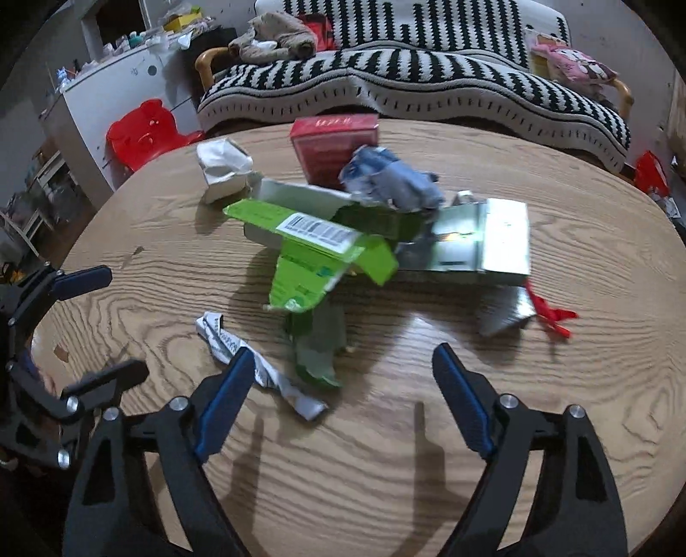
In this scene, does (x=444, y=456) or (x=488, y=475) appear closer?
(x=488, y=475)

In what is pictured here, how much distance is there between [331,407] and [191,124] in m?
1.69

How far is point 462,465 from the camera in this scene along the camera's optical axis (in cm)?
10.7

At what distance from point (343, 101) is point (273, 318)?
0.75 meters

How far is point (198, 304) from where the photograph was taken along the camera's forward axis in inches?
7.42

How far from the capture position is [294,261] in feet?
0.38

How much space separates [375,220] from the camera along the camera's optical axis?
13.8 cm

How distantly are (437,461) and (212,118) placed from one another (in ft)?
3.67

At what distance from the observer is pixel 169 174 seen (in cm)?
35.0

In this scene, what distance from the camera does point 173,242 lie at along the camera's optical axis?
0.24 meters

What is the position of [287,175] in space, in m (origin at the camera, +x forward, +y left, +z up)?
(0.275, 0.064, 0.119)

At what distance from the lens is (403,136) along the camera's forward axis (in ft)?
0.98

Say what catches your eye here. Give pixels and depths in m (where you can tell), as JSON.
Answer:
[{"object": "crumpled foil bag", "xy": [223, 169], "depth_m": 0.220}, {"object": "silver box", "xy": [485, 240], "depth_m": 0.136}, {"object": "green scrap", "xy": [320, 347], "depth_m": 0.135}, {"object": "red box", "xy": [335, 146], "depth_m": 0.149}, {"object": "grey-blue wrapper", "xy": [395, 180], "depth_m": 0.124}, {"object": "twisted white paper", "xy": [257, 364]}]

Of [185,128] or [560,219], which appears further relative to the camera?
[185,128]

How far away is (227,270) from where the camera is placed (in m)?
0.20

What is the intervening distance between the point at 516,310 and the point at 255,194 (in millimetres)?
176

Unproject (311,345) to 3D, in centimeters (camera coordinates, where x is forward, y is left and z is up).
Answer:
(13.1, 1.7, -3.3)

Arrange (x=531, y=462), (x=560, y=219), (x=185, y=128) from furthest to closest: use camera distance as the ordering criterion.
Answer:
(x=185, y=128)
(x=560, y=219)
(x=531, y=462)
